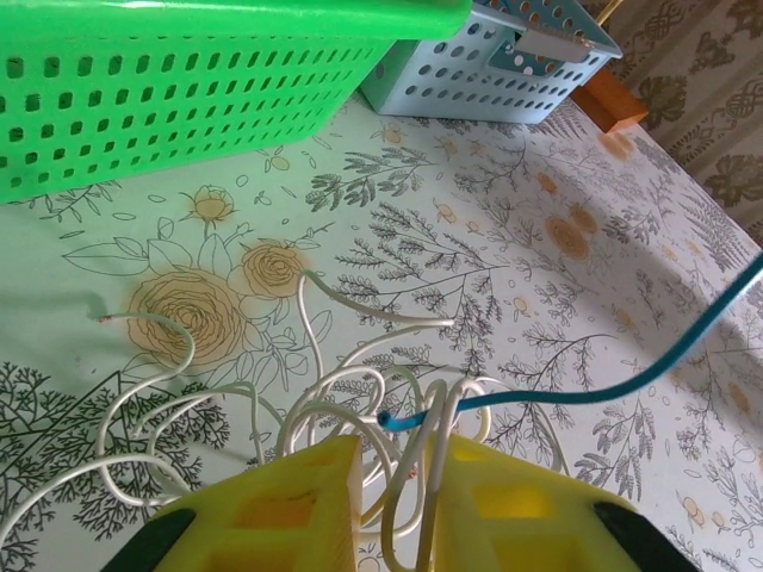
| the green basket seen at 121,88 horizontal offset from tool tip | left: 7.7 cm |
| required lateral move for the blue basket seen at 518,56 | right |
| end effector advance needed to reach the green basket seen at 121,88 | 7.2 cm |
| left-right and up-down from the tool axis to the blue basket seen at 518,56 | right: 8.2 cm, up: 7.6 cm |
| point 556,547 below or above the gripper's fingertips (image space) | below |
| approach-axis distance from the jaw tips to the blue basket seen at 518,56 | 26.2 cm |
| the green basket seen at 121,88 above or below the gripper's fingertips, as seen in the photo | above |
